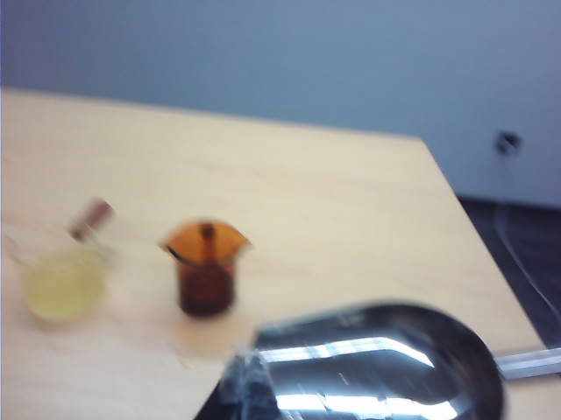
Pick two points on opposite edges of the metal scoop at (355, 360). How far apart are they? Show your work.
Physical size ≈ 18.0 cm
Endpoints: (233, 360), (495, 360)
Size in the image = 495 - 233 = 262 px
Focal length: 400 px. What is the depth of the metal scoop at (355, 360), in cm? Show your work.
Depth = focal length * physical size / size in the image = 400 * 18.0 / 262 = 27.5 cm
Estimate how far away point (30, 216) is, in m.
0.42
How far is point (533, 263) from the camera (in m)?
1.74
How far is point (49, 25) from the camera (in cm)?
151.1
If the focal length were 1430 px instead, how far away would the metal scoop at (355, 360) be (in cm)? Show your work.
Depth = focal length * physical size / size in the image = 1430 * 18.0 / 262 = 98.2 cm
